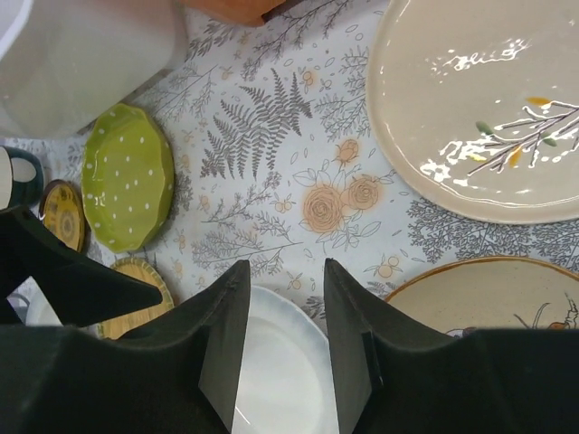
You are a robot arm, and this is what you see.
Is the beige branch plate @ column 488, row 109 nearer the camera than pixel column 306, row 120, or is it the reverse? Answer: the beige branch plate @ column 488, row 109
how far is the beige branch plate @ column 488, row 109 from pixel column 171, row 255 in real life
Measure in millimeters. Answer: 369 mm
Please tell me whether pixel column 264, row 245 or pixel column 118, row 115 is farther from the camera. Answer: pixel column 118, row 115
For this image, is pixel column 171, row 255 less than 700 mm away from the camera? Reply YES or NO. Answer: YES
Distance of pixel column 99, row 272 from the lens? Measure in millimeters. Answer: 258 mm
